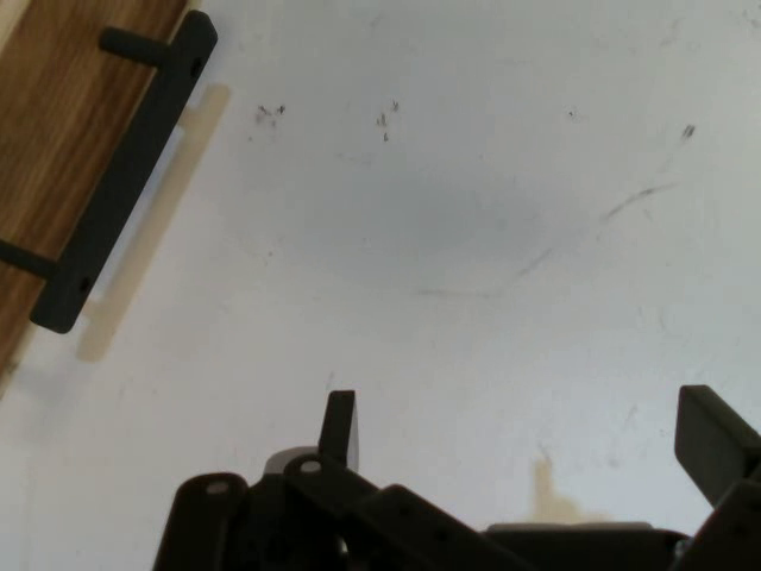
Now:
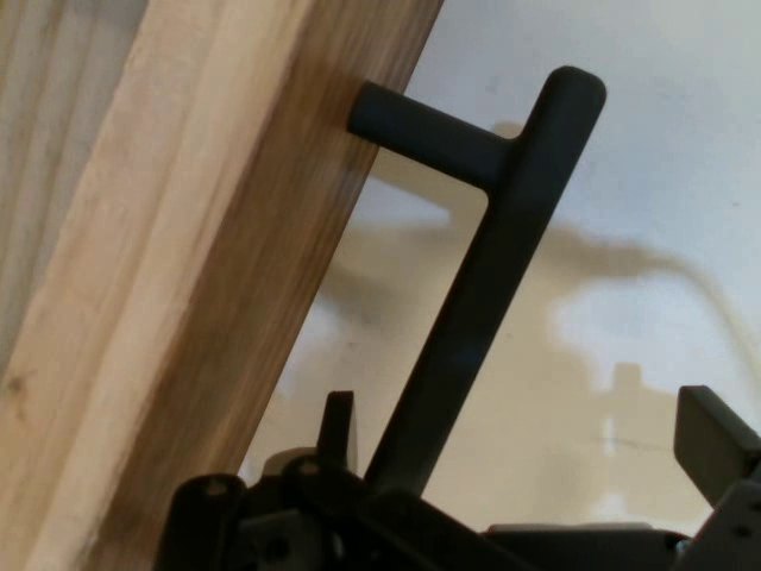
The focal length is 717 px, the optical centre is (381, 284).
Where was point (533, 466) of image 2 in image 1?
[380, 309]
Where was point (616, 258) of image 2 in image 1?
[421, 187]
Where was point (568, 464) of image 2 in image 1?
[401, 305]
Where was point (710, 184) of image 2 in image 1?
[468, 144]
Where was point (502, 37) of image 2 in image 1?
[353, 80]
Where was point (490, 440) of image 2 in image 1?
[354, 296]
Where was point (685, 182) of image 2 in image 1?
[455, 144]
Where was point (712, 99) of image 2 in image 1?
[466, 101]
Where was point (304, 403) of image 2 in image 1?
[242, 288]
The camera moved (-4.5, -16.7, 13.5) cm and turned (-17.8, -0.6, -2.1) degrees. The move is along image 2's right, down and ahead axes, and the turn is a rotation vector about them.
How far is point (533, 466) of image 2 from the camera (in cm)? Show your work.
Match in image 1: (380, 309)
Lens distortion: small
Corrected for the turn = (380, 309) rotated by (17.8, 0.6, 2.1) degrees = (391, 81)
Disparity in y = 81 − 466 = -385 px
Pixels from centre = 81 − 284 = -203 px
Depth = (focal length × move down − pixels from centre × move ahead) / disparity = (717 × (-16.7) − (-203) × 13.5) / (-385) = (-11973.9 − (-2740.5)) / (-385) = -9233.4 / (-385) = 24.0 cm
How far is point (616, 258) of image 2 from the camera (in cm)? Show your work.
Match in image 1: (421, 187)
Lens distortion: small
Corrected for the turn = (421, 187) rotated by (17.8, 0.6, 2.1) degrees = (441, -56)
Disparity in y = -56 − 258 = -314 px
Pixels from centre = -56 − 284 = -340 px
Depth = (focal length × move down − pixels from centre × move ahead) / disparity = (717 × (-16.7) − (-340) × 13.5) / (-314) = (-11973.9 − (-4590)) / (-314) = -7383.9 / (-314) = 23.5 cm
